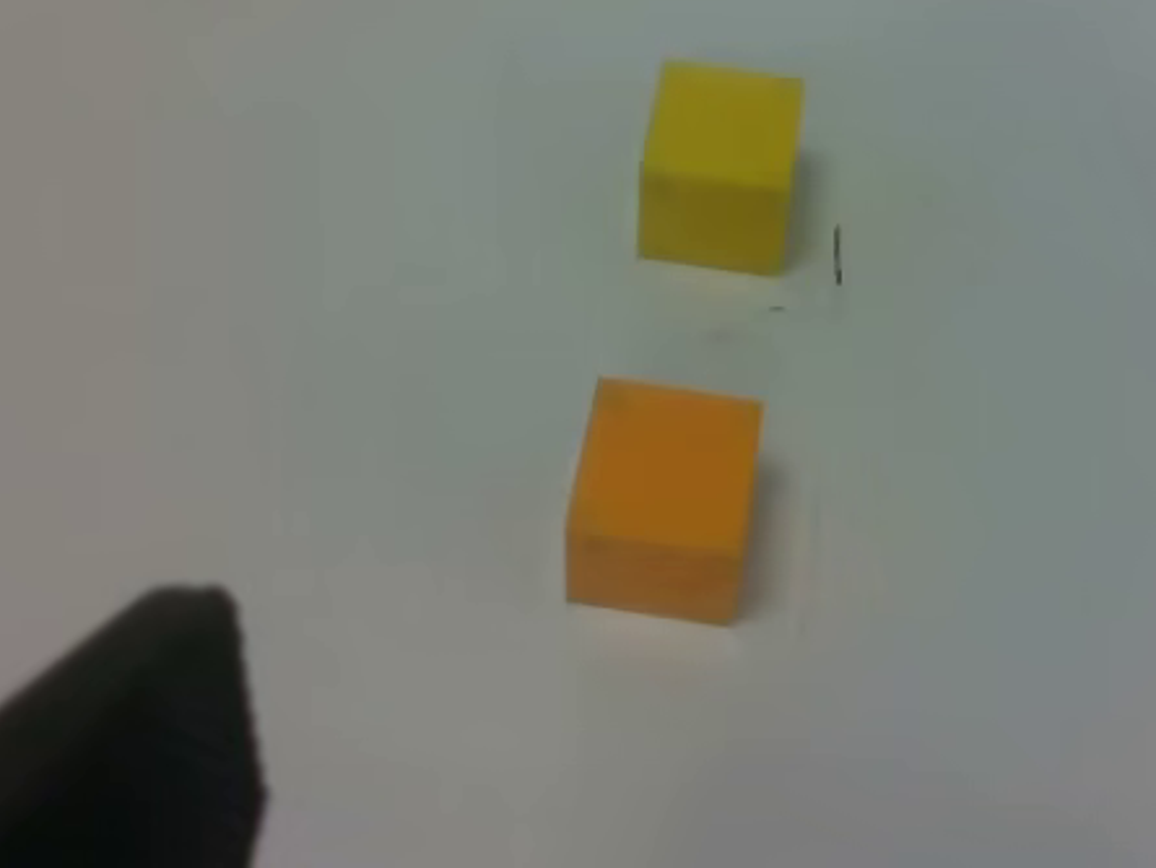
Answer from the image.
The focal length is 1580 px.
Query: Any idea how wide the orange cube at (663,495) is?
A: 4.1 centimeters
B: 1.9 centimeters
C: 19.3 centimeters
D: 8.9 centimeters
Result: A
Query: What is the distance between the camera and the yellow cube at (720,165)?
A: 20.2 centimeters
B: 88.6 centimeters
C: 185.6 centimeters
D: 42.3 centimeters
Result: D
Query: Grasp planning: width of the yellow cube at (720,165)?
A: 10.1 centimeters
B: 15.8 centimeters
C: 4.1 centimeters
D: 6.4 centimeters
Result: C
